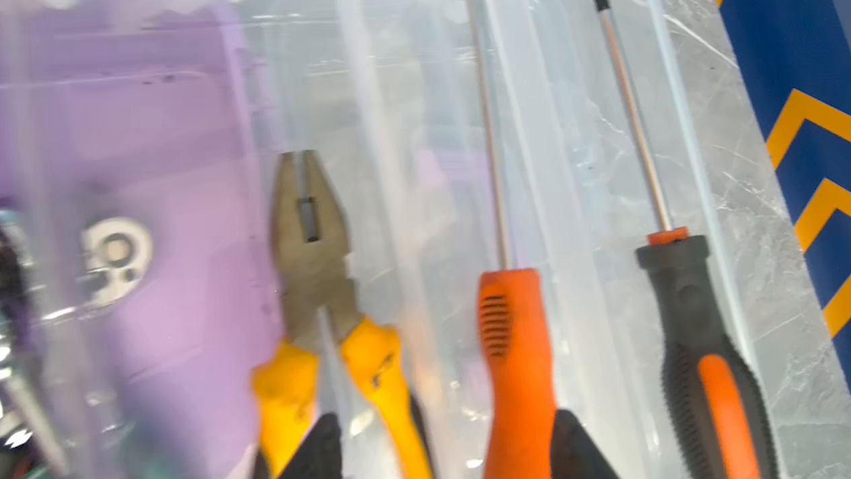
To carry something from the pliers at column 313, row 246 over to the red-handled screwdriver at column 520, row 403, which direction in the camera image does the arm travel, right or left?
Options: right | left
right
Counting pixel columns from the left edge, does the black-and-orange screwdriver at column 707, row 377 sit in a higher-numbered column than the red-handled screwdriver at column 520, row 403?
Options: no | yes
yes
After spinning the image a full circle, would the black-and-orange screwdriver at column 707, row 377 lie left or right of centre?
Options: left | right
right
